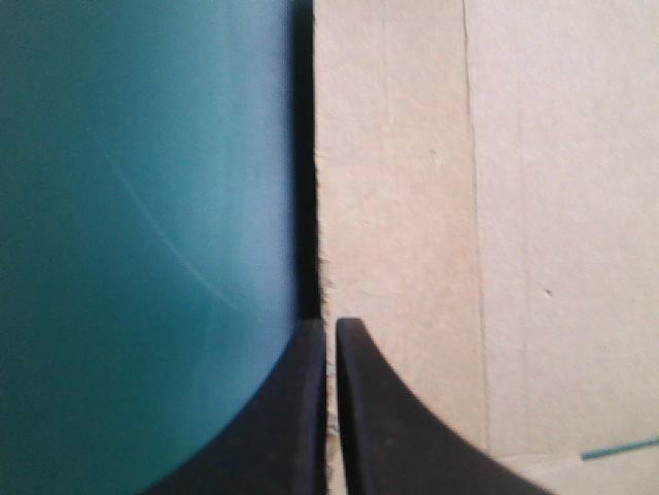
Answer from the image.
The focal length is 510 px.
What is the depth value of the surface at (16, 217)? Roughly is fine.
22cm
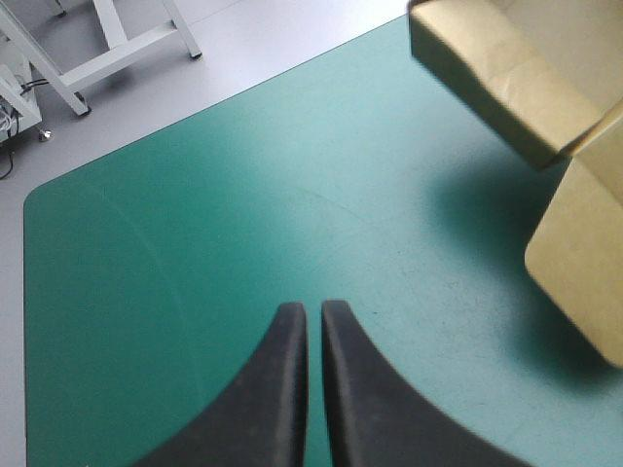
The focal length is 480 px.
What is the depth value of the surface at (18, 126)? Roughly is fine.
200cm
